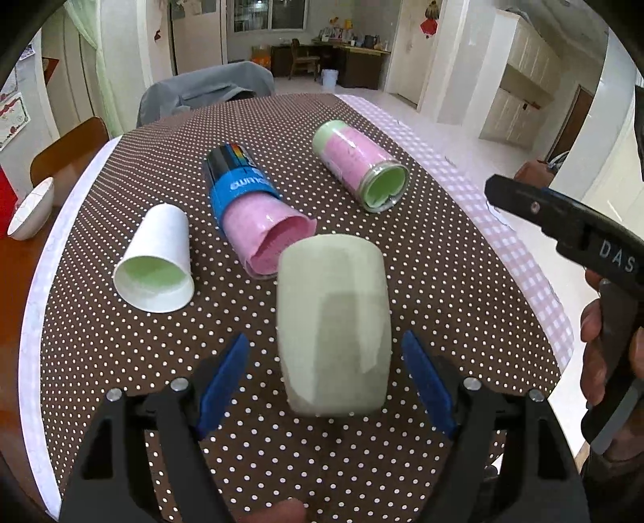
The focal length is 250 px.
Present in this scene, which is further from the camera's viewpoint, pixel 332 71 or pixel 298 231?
pixel 332 71

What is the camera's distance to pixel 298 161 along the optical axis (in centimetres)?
33.4

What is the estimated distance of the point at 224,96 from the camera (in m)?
0.633

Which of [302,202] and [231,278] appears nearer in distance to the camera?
[231,278]

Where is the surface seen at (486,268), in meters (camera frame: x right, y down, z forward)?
(0.194, -0.001, 0.247)

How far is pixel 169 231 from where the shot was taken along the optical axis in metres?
0.178

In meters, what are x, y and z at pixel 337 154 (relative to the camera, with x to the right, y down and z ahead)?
(0.018, -0.135, 0.270)

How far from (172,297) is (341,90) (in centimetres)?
381.5

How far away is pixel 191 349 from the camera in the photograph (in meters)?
0.175

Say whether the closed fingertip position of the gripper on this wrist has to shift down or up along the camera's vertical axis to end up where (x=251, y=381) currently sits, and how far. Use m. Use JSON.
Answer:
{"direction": "down", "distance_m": 0.049}

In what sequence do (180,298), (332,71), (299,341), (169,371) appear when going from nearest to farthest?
(299,341) < (169,371) < (180,298) < (332,71)

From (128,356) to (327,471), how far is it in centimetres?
19.0

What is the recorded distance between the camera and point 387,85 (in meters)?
3.062

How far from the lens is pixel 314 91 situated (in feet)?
9.128

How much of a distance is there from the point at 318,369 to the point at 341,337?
2.0 centimetres

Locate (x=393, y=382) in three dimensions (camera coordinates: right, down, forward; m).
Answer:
(0.055, 0.089, 0.174)

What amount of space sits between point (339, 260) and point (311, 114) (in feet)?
1.514

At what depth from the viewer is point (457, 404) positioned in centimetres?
6.4

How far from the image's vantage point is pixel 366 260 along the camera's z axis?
0.440 feet

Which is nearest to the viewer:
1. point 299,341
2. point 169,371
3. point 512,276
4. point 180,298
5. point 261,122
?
point 299,341

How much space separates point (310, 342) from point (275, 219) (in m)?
0.105

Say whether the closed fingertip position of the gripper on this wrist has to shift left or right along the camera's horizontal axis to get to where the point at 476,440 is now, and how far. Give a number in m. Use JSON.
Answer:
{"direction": "right", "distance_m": 0.043}

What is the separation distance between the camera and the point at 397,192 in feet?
0.909

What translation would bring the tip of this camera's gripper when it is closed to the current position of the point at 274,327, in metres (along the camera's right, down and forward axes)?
(-0.039, 0.012, 0.065)

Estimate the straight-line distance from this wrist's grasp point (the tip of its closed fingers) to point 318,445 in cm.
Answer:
9.0

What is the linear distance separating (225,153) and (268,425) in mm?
258

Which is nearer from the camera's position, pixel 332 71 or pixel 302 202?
pixel 302 202
